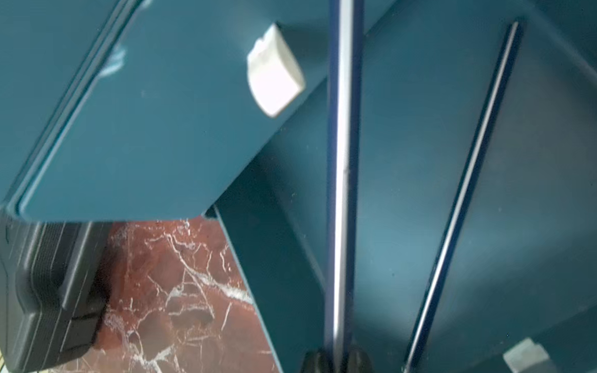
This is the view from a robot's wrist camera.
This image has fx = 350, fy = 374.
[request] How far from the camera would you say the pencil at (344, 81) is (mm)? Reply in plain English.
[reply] Depth: 68 mm.
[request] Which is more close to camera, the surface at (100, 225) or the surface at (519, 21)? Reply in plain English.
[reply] The surface at (519, 21) sits closer.
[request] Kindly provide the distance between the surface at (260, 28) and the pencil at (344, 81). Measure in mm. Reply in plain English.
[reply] Straight line: 51 mm.
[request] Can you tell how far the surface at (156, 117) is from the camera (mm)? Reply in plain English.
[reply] Close to 117 mm.
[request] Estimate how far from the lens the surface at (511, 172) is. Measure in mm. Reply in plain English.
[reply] It's 159 mm away.
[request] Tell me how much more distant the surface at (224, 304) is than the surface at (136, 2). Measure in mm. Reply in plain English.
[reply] My estimate is 190 mm.
